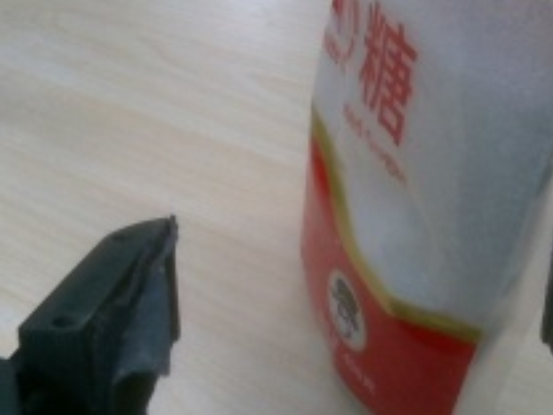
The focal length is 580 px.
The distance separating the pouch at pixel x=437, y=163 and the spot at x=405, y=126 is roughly 0.011 metres.
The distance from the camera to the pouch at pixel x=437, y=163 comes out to 0.108 metres.
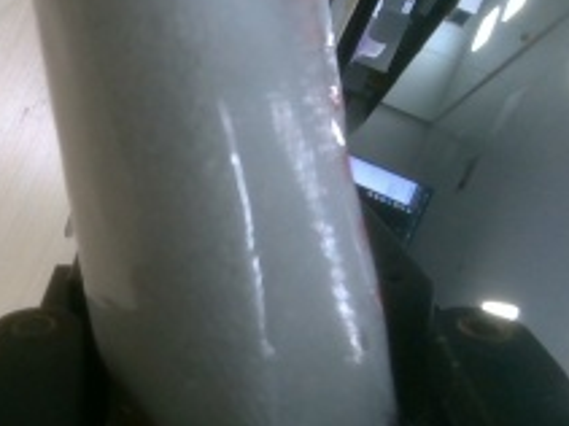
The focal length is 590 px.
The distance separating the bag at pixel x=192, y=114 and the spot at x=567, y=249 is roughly 4.020 metres.
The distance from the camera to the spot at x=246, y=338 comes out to 0.067 metres.
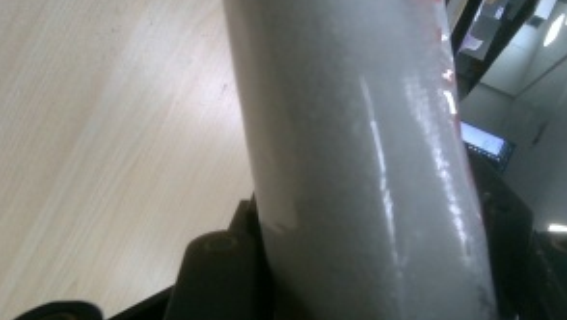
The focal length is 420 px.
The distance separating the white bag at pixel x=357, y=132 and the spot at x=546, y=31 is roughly 4.644 metres.
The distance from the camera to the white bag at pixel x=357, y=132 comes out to 0.064 metres.
